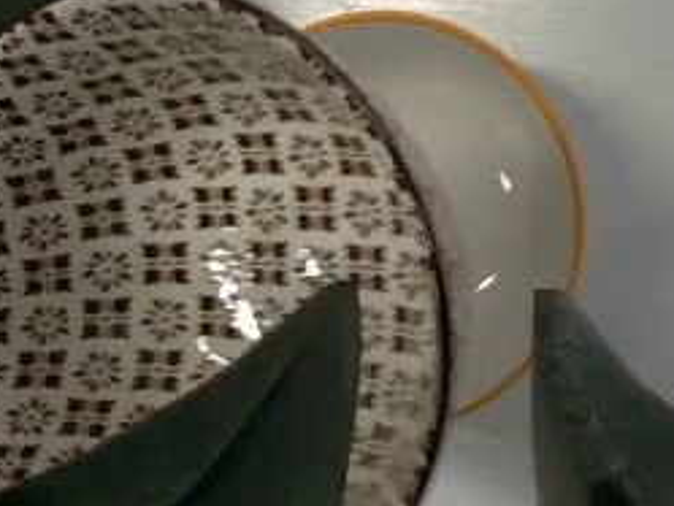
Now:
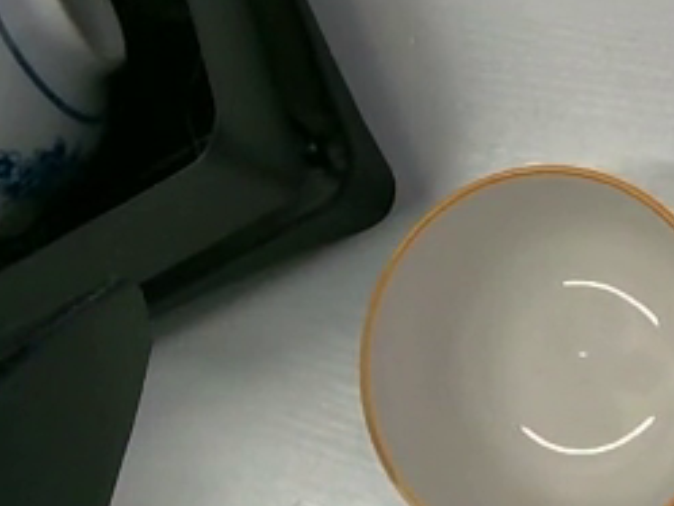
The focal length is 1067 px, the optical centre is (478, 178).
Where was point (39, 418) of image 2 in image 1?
on the gripper
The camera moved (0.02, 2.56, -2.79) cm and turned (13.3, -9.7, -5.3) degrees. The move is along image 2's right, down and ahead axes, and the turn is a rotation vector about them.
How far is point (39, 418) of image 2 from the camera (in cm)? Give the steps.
Match in image 1: it moves with the camera, so can't triangulate
Estimated depth ≈ 11.5 cm
